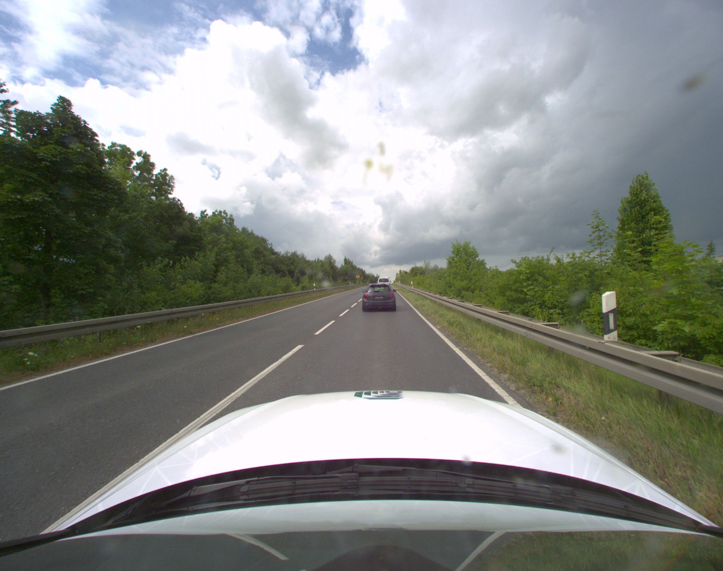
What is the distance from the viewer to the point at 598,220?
709 centimetres

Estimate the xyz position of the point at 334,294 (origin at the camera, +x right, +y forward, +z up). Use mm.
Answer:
(-3014, 33858, -984)

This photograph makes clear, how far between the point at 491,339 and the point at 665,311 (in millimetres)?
2937

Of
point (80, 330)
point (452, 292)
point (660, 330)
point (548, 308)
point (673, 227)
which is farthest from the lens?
point (452, 292)

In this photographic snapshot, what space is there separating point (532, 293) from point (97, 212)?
13431 millimetres

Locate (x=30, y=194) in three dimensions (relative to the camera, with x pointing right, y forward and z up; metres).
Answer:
(-8.47, 7.94, 2.30)

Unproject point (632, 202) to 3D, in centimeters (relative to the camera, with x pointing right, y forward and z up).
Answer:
(971, 1007, 292)

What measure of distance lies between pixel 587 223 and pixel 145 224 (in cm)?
2004

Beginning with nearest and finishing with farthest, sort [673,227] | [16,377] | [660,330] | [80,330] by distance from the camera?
[660,330]
[16,377]
[80,330]
[673,227]

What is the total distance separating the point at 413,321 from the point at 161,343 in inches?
310

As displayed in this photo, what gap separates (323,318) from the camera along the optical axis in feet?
42.1

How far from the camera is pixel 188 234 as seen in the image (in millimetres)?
21389

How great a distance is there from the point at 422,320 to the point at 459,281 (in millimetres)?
7531

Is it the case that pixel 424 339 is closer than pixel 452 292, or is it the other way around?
pixel 424 339

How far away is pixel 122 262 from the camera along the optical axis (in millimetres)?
10492

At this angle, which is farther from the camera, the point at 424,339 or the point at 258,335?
the point at 258,335

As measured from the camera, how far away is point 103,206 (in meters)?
9.02

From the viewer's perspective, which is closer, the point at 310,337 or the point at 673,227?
the point at 310,337

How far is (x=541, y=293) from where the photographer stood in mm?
8468

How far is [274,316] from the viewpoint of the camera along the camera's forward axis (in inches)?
553

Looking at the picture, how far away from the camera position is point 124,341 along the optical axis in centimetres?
772

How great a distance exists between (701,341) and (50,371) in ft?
34.9

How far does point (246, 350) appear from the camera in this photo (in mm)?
6868
